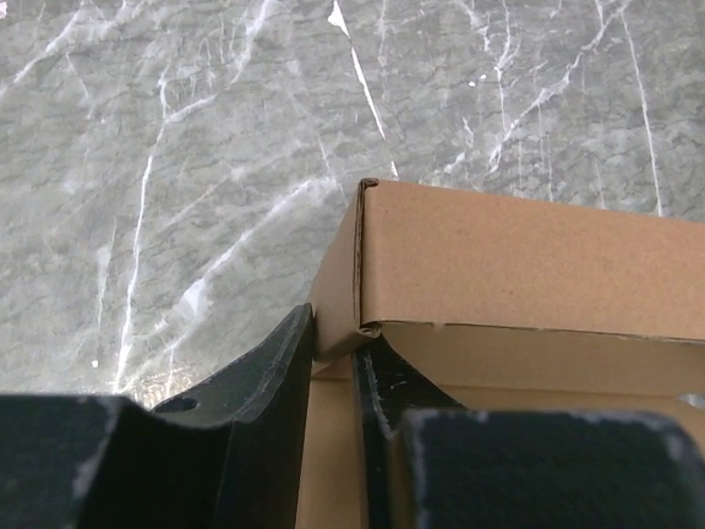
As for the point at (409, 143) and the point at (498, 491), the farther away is the point at (409, 143).
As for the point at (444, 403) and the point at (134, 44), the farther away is the point at (134, 44).
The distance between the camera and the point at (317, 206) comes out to two hundred forty millimetres.
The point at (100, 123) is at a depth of two hundred thirty millimetres.
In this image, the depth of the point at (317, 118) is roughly two hundred fifty-eight millimetres.
